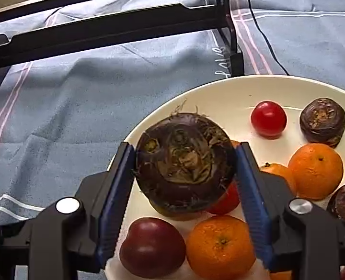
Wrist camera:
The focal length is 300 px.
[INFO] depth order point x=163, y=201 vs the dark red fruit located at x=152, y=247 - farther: dark red fruit located at x=152, y=247
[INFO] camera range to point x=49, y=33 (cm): 34.7
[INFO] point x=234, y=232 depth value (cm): 17.0
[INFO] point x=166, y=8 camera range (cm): 34.1
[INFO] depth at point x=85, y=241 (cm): 7.6
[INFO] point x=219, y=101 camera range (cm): 27.2
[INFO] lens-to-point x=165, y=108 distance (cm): 26.0
